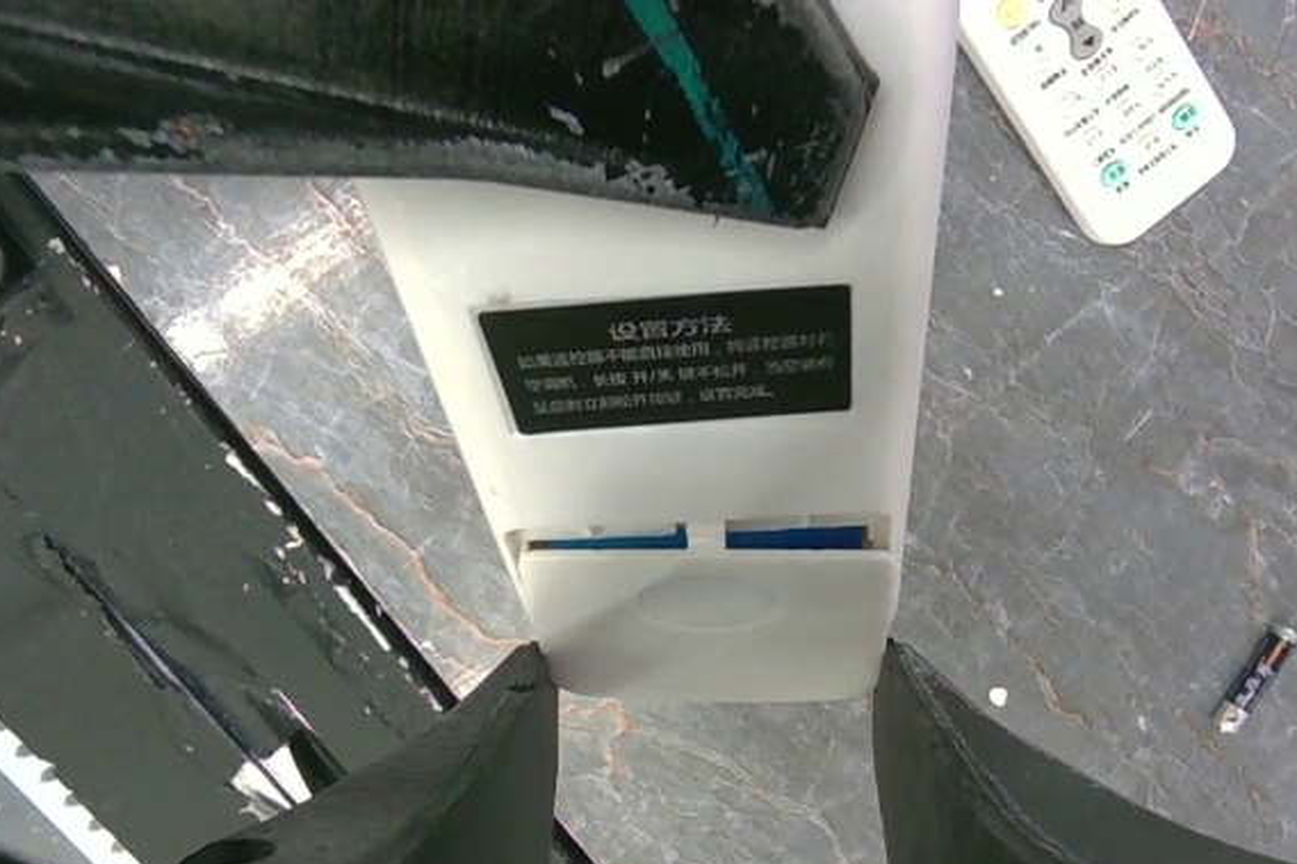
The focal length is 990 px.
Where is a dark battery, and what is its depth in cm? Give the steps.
Pixel: (1279, 639)
Edges: (1220, 730), (1288, 630)
Size in the image = sqrt((1288 - 1220)^2 + (730 - 630)^2) = 121 px
Real size ≈ 4.2 cm
Depth = focal length * real size / size in the image = 990 * 4.2 / 121 = 34.4 cm
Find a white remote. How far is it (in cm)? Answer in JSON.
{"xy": [1086, 62], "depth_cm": 27.4}
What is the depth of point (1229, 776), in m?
0.36
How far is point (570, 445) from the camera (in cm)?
10.5
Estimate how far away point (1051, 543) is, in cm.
33.1
